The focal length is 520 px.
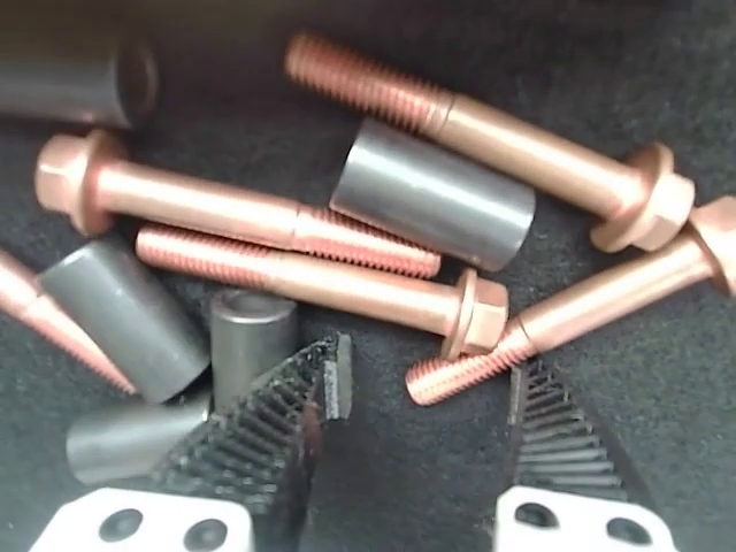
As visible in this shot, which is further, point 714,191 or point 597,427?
point 714,191

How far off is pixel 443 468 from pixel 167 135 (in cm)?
11.5

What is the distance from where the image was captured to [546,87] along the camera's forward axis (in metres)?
0.110

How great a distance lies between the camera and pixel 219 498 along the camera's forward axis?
81 mm

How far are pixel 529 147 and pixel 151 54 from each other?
0.273ft

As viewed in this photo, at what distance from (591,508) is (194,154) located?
4.15 inches

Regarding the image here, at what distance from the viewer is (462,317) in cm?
11.8

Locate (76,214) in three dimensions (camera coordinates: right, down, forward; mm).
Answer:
(-62, -12, 113)

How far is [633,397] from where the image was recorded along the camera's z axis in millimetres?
135

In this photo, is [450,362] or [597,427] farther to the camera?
[450,362]

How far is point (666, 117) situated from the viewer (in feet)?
0.361

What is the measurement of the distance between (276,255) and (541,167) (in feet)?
0.202

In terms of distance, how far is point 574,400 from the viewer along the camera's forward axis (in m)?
0.102

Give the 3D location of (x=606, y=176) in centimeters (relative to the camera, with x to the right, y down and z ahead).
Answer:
(5.0, -1.9, 10.9)

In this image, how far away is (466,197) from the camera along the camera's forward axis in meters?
0.108

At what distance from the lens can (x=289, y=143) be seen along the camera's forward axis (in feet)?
0.391

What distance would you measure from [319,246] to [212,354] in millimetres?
38

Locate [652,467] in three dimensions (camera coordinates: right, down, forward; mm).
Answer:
(78, 54, 142)

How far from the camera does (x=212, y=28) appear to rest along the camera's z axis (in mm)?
111

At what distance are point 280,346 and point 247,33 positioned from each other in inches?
2.74

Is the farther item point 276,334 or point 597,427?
point 276,334
